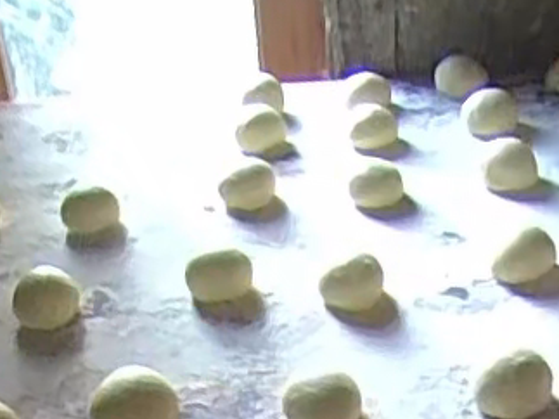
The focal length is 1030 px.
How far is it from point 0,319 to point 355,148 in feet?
0.818

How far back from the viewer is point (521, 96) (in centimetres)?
69.4

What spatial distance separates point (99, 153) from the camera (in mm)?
1047

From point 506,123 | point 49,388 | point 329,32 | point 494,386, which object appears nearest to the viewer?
point 494,386

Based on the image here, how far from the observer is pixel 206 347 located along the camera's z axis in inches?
19.64

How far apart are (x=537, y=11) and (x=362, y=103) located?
0.210 meters

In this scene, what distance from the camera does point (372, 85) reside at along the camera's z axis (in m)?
0.720

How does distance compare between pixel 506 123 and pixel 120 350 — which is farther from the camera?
pixel 506 123

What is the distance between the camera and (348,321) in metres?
0.509

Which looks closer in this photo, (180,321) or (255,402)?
(255,402)

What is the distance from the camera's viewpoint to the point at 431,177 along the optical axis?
622mm

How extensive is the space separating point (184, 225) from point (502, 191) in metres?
0.189

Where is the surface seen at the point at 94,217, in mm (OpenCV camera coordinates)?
(-109, 5, 607)

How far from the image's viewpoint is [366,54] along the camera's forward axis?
0.810 metres

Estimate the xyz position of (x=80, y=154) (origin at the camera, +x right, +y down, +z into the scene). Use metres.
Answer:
(-0.139, -0.038, 0.721)

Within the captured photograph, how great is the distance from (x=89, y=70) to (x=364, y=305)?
0.563m

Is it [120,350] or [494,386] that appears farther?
[120,350]

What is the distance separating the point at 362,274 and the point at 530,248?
87 mm

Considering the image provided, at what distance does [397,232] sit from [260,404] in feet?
0.526

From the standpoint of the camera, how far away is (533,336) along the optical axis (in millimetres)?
474

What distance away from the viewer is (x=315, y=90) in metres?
0.785

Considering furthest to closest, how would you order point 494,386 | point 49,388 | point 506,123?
1. point 506,123
2. point 49,388
3. point 494,386

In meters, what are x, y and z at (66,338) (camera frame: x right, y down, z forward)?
(-0.107, 0.065, 0.520)
